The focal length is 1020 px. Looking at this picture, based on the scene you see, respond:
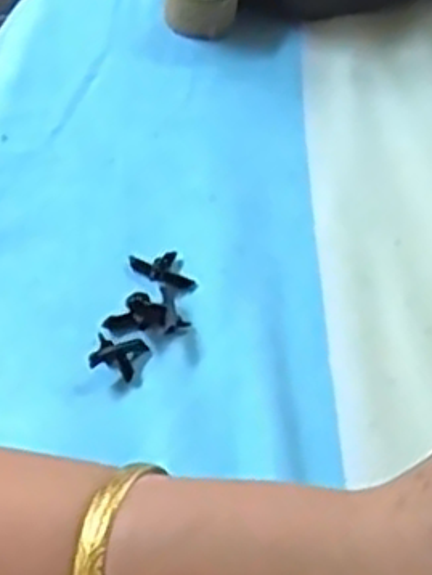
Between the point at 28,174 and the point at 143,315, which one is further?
the point at 28,174

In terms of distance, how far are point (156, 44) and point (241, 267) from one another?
16.7 centimetres

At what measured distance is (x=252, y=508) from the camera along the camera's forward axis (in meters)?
0.26

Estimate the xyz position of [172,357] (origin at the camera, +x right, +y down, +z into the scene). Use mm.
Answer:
(-16, 26, 383)

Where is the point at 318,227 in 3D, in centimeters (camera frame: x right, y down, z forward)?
(4.3, -2.6, 43.6)

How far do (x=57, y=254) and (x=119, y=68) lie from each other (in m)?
0.14

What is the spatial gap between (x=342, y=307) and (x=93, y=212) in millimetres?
111

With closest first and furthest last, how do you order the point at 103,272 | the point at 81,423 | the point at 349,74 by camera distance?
the point at 81,423 → the point at 103,272 → the point at 349,74

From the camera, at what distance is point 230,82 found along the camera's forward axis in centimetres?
51.4

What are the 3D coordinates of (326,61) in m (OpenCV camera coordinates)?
(0.057, -0.117, 0.531)

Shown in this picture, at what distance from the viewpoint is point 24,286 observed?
39.6 centimetres

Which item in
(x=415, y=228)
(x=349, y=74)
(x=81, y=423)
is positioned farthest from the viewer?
(x=349, y=74)

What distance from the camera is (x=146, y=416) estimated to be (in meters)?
0.36

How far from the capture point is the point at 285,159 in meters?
0.47

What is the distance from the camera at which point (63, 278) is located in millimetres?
401

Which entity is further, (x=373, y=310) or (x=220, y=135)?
(x=220, y=135)

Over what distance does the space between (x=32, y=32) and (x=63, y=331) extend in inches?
8.43

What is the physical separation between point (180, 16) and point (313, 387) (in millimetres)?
239

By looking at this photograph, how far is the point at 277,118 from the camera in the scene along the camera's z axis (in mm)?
493

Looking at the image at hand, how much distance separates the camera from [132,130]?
0.47 meters

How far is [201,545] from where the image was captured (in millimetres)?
252

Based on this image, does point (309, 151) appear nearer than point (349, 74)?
Yes

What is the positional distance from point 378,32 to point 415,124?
0.09m
